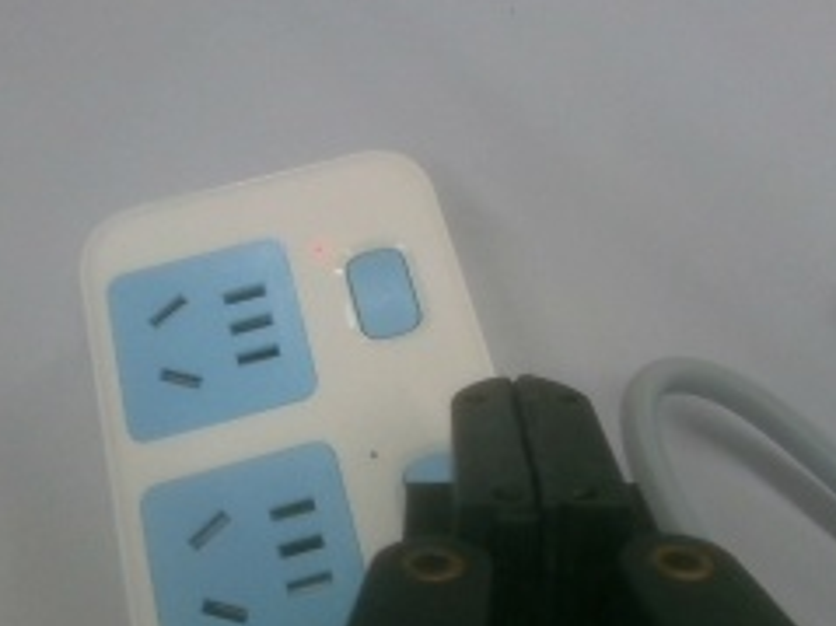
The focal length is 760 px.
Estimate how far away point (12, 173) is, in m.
0.18
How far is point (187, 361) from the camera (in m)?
0.14
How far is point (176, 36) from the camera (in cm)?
19.6
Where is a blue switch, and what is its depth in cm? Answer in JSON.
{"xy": [390, 309], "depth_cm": 14.2}
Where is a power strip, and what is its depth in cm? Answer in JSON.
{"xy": [285, 333], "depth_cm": 14.0}
